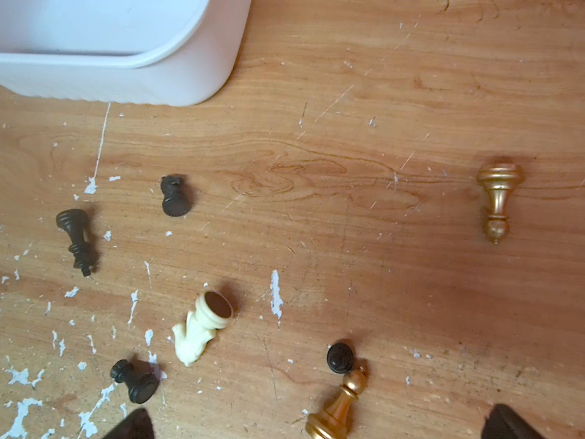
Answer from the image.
Question: If the robot picked up the small black pawn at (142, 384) and carried it to the white storage box at (108, 15), would that object end up farther from the camera or closer to it than where it started?
Answer: farther

Question: The small black pawn left or right of gripper?
Answer: left

Question: Down or up in the picture: which way must the small black pawn go to end up at the white storage box at (108, 15)?
Answer: up

Question: are the fingers sitting to the right of the white storage box at (108, 15)? (Y/N)
Answer: Y

